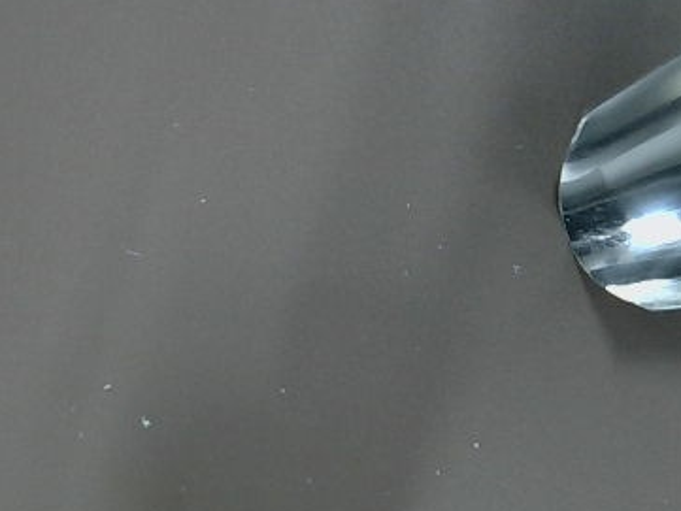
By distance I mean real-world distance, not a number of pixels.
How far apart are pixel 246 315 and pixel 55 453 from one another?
8.8 centimetres

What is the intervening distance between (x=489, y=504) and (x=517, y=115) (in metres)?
0.138

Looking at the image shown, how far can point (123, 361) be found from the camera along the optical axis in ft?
1.050

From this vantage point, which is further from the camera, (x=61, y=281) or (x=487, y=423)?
(x=61, y=281)

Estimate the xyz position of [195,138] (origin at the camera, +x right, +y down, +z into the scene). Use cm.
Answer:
(-5.4, -4.3, 32.7)

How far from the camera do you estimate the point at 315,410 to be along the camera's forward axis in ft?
1.021

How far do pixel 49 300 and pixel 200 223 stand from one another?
0.210 ft

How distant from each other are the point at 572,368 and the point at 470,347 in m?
0.036

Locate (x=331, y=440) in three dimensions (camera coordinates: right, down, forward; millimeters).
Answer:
(-3, 66, 310)

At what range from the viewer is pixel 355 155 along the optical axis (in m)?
0.320

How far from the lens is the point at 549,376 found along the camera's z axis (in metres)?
0.305

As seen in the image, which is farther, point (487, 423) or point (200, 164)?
point (200, 164)

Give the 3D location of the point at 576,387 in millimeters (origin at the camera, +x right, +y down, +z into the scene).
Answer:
(82, 46, 303)

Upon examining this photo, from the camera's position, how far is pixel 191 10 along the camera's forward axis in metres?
0.332

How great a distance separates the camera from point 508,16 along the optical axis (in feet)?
1.050

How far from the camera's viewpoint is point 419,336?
31.1cm

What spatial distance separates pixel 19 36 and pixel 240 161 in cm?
10.0

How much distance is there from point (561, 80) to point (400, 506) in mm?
162

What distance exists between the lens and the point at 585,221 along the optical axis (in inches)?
11.96

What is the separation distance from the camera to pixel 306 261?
0.317 meters
